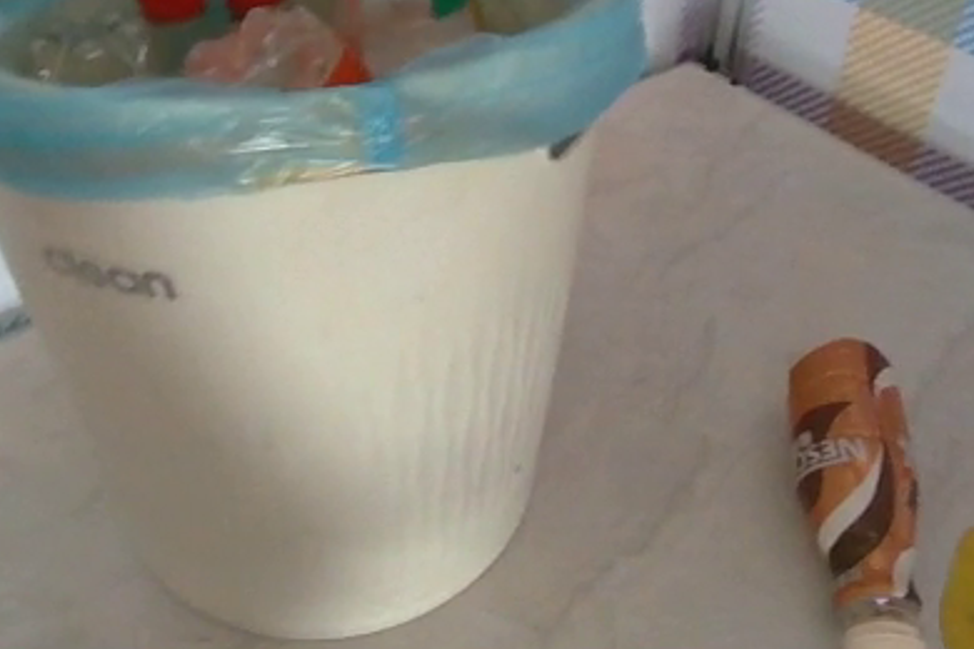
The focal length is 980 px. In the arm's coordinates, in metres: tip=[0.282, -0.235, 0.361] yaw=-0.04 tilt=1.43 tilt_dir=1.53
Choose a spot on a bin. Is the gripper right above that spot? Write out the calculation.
Bin: at (283, 408)
Spot straight below the gripper: below the picture
Offset right in the picture ≈ -0.057 m
Offset up in the picture ≈ 0.193 m
Picture right, in the arm's axes = (cos(yaw), sin(yaw)) = (cos(-0.04), sin(-0.04)) = (0.999, -0.040)
Picture up, in the arm's axes = (-sin(yaw), cos(yaw)) = (0.040, 0.999)
Move = offset right · picture right + offset up · picture up = -0.057 · (0.999, -0.040) + 0.193 · (0.040, 0.999) = (-0.049, 0.195) m
New position = tip + move = (0.282, -0.235) + (-0.049, 0.195) = (0.233, -0.040) m
Distance to move = √((-0.049)² + 0.195²) = 0.201 m
Lined up (within 0.02 m)? 0.201 ≥ 0.02, so no
